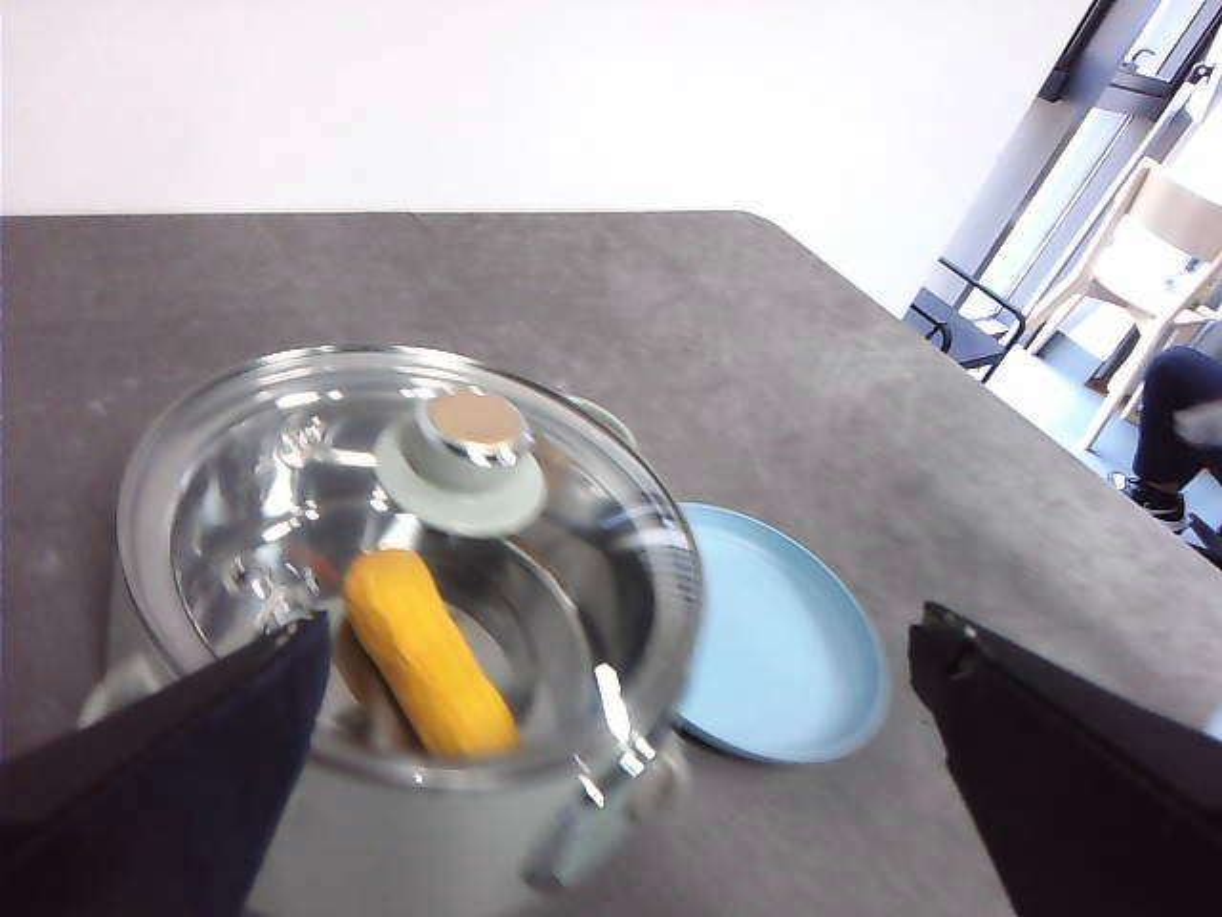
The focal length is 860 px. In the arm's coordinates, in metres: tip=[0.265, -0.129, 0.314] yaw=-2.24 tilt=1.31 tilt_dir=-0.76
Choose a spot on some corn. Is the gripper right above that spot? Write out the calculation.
Corn: pixel (426, 652)
Going straight down, the gripper lands: below the image
Gap right in the image ≈ -0.023 m
Gap up in the image ≈ 0.165 m
Image right, in the arm's axes = (cos(yaw), sin(yaw)) = (cos(-2.24), sin(-2.24)) = (-0.620, -0.784)
Image up, in the arm's axes = (-sin(yaw), cos(yaw)) = (0.784, -0.620)
Move = gap right × image right + gap up × image up = -0.023 × (-0.620, -0.784) + 0.165 × (0.784, -0.620) = (0.144, -0.084) m
Target = tip + move = (0.265, -0.129) + (0.144, -0.084) = (0.409, -0.213) m
Length of the move = √(0.144² + (-0.084)²) = 0.167 m
Lined up (within 0.02 m)? 0.167 ≥ 0.02, so no
